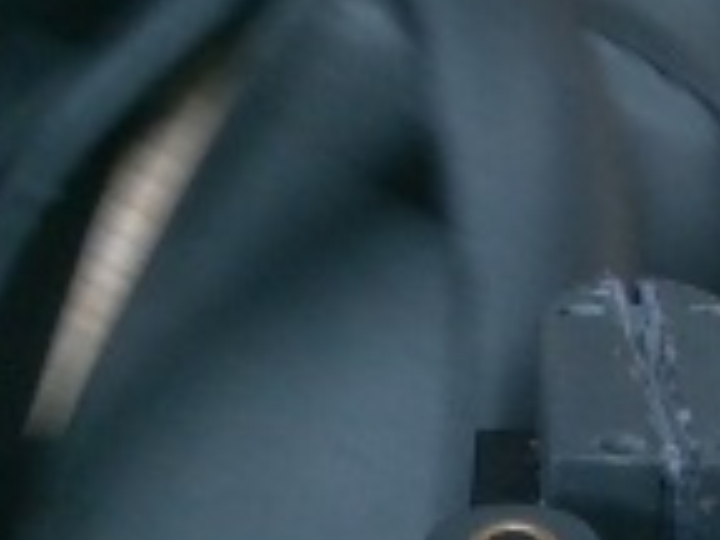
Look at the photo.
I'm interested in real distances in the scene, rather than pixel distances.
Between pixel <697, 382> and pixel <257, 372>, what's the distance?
10.8 centimeters.
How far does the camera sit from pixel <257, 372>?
18.3 centimeters.
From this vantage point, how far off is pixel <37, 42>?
21.2 centimeters.
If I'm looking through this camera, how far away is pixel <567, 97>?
14.1 centimeters.
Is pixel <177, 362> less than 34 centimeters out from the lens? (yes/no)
Yes.
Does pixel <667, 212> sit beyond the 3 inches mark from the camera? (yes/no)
Yes.
